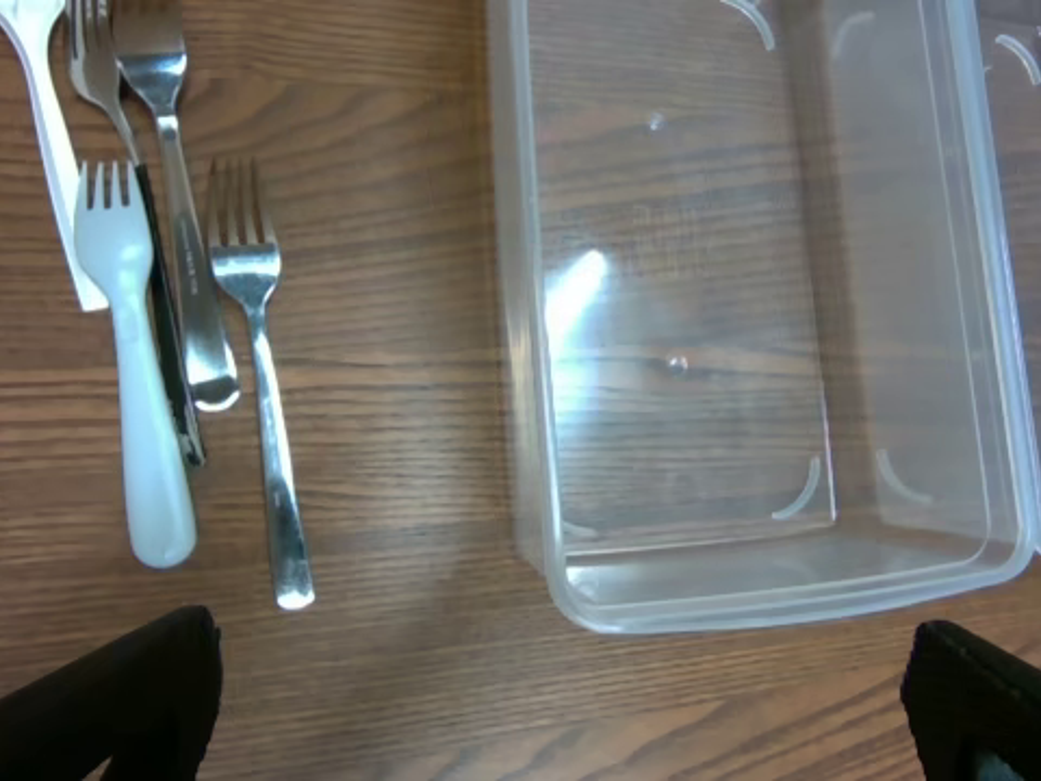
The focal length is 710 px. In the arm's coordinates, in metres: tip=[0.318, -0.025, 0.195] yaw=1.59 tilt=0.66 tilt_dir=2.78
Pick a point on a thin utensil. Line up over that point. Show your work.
Thin utensil: at (113, 224)
Going straight down, the gripper lands at: (423, 546)
Error right in the image ≈ -0.121 m
Error up in the image ≈ 0.120 m
Image right, in the arm's axes = (cos(yaw), sin(yaw)) = (cos(1.59), sin(1.59)) = (-0.019, 1.000)
Image up, in the arm's axes = (-sin(yaw), cos(yaw)) = (-1.000, -0.019)
Move = error right × image right + error up × image up = -0.121 × (-0.019, 1.000) + 0.120 × (-1.000, -0.019) = (-0.118, -0.123) m
Goal = tip + move = (0.318, -0.025) + (-0.118, -0.123) = (0.200, -0.148) m
Length of the move = √((-0.118)² + (-0.123)²) = 0.170 m
Lined up already (within 0.02 m)? 0.170 ≥ 0.02, so no
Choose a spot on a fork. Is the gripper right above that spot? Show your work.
Fork: at (243, 241)
Going straight down, the gripper lands at: (423, 546)
Error right in the image ≈ -0.076 m
Error up in the image ≈ 0.120 m
Image right, in the arm's axes = (cos(yaw), sin(yaw)) = (cos(1.59), sin(1.59)) = (-0.019, 1.000)
Image up, in the arm's axes = (-sin(yaw), cos(yaw)) = (-1.000, -0.019)
Move = error right × image right + error up × image up = -0.076 × (-0.019, 1.000) + 0.120 × (-1.000, -0.019) = (-0.119, -0.078) m
Goal = tip + move = (0.318, -0.025) + (-0.119, -0.078) = (0.199, -0.103) m
Length of the move = √((-0.119)² + (-0.078)²) = 0.142 m
Lined up (within 0.02 m)? 0.142 ≥ 0.02, so no
